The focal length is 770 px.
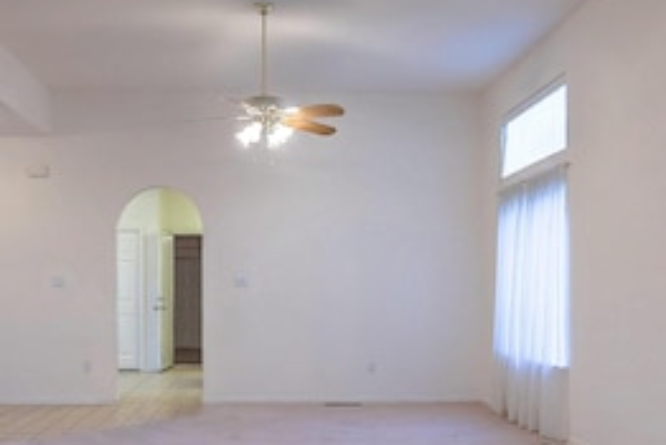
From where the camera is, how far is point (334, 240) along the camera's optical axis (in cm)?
787

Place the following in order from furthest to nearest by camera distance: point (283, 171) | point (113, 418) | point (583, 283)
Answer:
point (283, 171) → point (113, 418) → point (583, 283)

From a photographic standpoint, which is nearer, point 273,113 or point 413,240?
point 273,113

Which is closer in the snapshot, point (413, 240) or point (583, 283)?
point (583, 283)

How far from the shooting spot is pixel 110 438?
5.63 meters

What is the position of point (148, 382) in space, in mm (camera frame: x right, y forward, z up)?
(-2274, 9185, -1971)

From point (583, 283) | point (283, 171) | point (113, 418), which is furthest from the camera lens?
point (283, 171)

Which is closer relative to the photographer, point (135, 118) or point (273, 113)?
point (273, 113)

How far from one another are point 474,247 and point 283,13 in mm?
3437

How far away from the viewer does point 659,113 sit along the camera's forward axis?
14.9 ft

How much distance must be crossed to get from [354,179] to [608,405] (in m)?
3.64

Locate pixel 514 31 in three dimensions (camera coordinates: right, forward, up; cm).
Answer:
(135, 623, 142)

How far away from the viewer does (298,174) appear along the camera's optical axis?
789 centimetres

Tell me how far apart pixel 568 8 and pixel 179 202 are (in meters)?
7.03

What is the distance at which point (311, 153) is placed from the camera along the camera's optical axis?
7919mm

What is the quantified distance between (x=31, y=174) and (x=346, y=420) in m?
3.98

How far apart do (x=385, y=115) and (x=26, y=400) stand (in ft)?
15.2

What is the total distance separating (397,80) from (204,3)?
8.75ft

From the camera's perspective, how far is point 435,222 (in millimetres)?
7986

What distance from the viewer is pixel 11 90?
640cm

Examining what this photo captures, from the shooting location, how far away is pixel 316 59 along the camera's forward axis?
22.5ft

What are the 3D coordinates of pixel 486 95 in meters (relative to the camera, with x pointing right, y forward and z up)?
(1.48, 7.97, 1.22)

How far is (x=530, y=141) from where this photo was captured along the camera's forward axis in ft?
22.4
